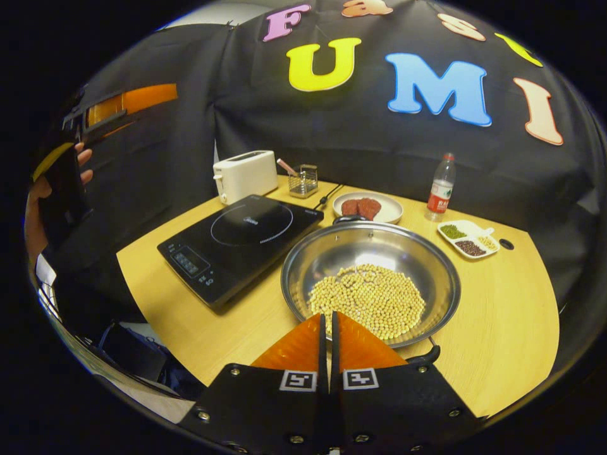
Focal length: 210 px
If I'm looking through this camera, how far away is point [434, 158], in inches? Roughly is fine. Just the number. 21
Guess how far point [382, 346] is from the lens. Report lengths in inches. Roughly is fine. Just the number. 3
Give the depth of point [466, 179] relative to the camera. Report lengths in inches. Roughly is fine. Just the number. 19
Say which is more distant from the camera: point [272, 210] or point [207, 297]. point [272, 210]
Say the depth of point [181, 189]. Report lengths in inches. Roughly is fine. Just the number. 42
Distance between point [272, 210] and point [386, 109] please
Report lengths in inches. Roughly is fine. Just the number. 21
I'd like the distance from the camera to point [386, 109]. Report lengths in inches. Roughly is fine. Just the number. 21
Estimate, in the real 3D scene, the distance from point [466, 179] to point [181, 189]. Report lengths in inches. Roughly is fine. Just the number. 55
